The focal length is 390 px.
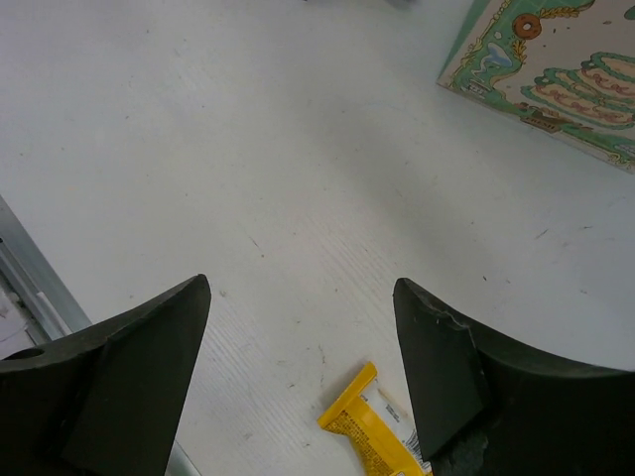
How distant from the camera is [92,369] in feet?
0.23

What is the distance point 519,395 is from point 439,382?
0.04 m

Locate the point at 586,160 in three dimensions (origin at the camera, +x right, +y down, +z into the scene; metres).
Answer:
(0.257, -0.080, 0.366)

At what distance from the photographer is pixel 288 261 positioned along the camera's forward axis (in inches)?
13.73

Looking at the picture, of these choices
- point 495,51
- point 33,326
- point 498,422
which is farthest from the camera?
point 33,326

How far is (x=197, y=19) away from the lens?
0.38 metres

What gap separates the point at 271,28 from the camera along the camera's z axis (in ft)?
1.24

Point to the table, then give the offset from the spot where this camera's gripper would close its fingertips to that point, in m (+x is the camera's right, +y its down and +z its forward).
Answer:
[249,149], offset (-0.057, -0.105, 0.212)

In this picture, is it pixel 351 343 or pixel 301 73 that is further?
pixel 301 73

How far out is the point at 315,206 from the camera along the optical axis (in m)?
0.36

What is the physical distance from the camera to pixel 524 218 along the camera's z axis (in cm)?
35.8

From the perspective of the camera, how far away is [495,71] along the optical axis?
318mm

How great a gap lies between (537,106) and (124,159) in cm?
37.5

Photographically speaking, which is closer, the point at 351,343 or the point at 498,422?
the point at 498,422

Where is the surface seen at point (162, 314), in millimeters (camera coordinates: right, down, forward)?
(-42, 19, 104)

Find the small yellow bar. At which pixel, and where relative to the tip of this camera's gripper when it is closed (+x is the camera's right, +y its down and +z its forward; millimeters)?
(372, 432), offset (50, 134, 159)

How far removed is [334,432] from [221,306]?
14.1cm

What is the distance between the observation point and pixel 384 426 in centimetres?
31.0

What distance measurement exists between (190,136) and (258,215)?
10.0cm
